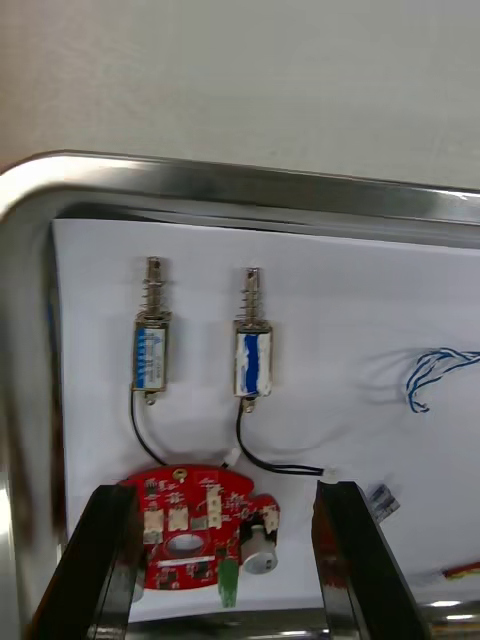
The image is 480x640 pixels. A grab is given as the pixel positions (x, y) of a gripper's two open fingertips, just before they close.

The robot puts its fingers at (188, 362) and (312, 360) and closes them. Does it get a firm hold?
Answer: Yes

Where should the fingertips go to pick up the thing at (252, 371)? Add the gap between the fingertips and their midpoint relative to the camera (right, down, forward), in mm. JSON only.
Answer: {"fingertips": [[208, 359], [295, 358]], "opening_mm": 39, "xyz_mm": [10, 21, 174]}

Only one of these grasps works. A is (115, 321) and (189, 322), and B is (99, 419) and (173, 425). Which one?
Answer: A

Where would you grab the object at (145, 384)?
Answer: [[107, 317], [197, 323]]

